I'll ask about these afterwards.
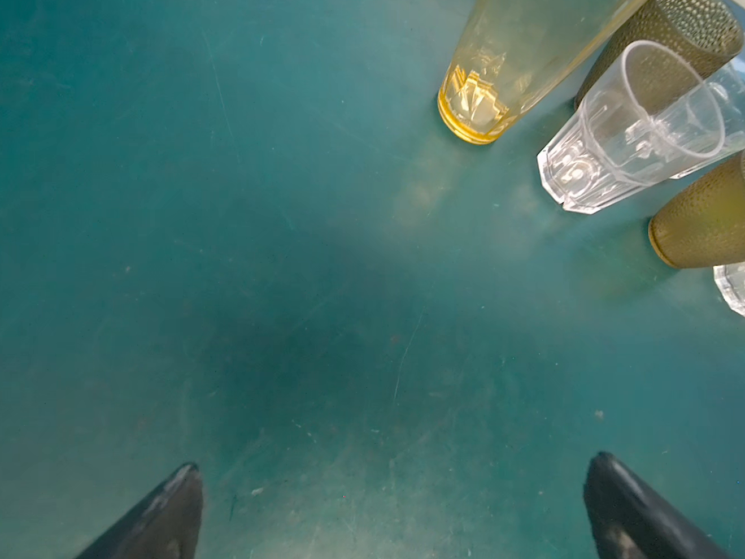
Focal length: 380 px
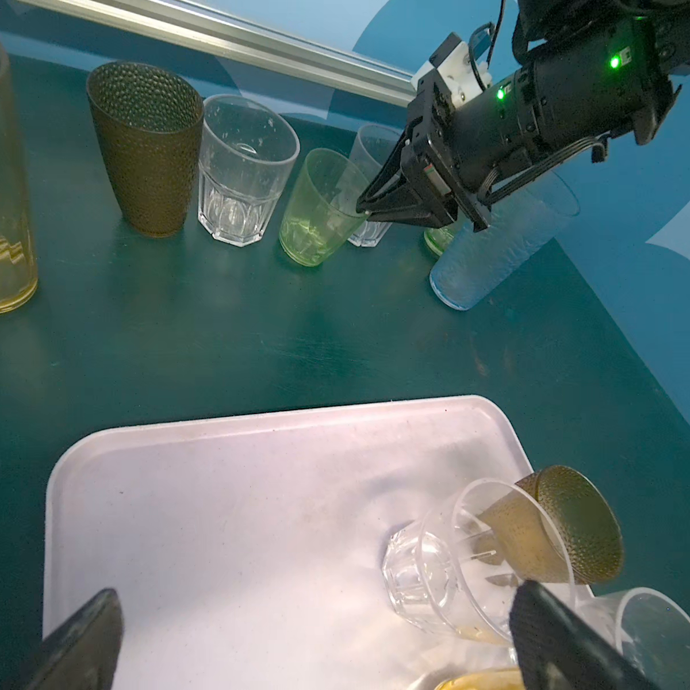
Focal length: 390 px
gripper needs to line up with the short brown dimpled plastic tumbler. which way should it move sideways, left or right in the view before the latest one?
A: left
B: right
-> B: right
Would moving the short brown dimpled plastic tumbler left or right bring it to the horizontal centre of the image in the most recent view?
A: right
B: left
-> A: right
